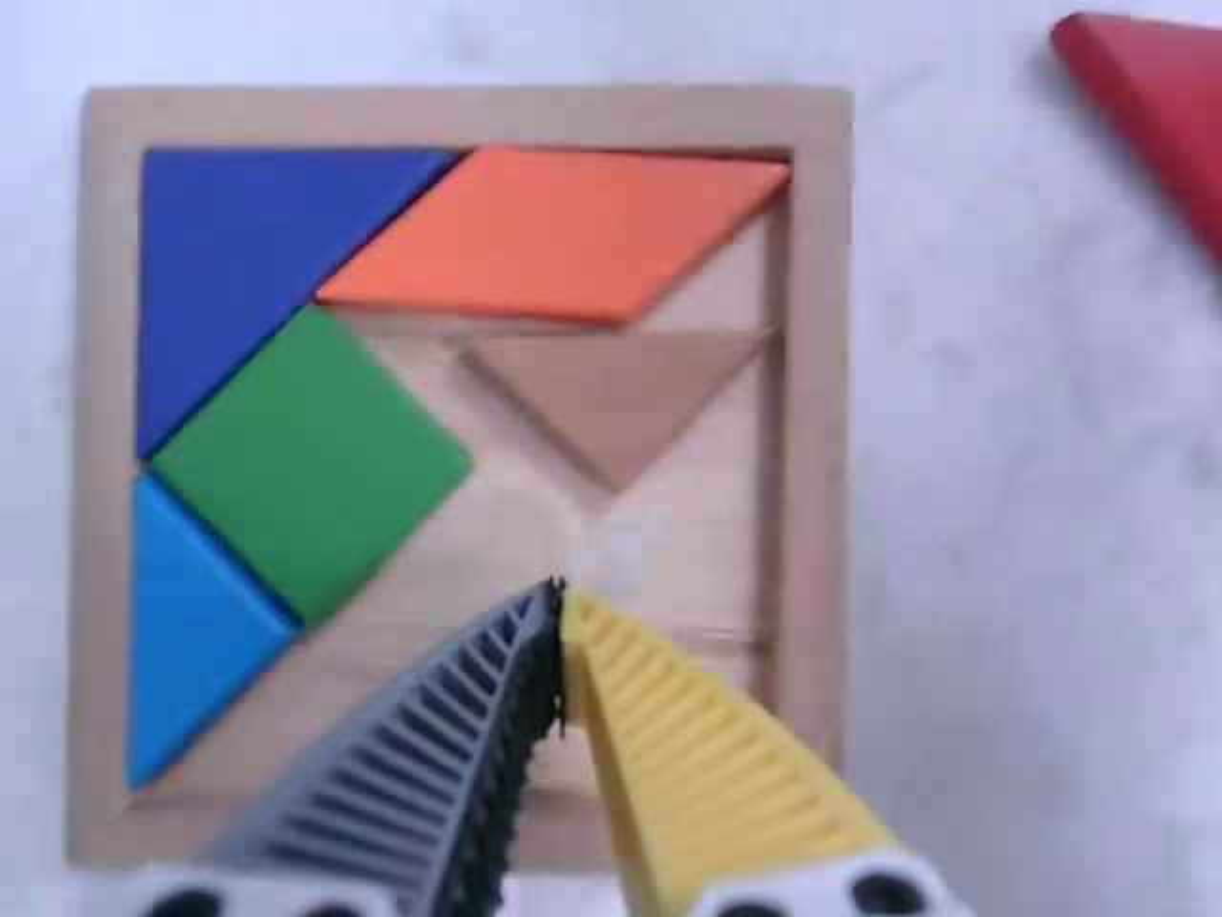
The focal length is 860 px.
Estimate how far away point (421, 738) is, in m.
0.092
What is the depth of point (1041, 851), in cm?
14.0
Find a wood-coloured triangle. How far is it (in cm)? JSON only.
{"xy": [613, 396], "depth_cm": 13.9}
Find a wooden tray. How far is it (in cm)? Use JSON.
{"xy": [718, 549], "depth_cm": 14.0}
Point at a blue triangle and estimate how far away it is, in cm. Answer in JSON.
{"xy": [249, 228], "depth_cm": 13.5}
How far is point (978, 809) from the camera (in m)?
0.140
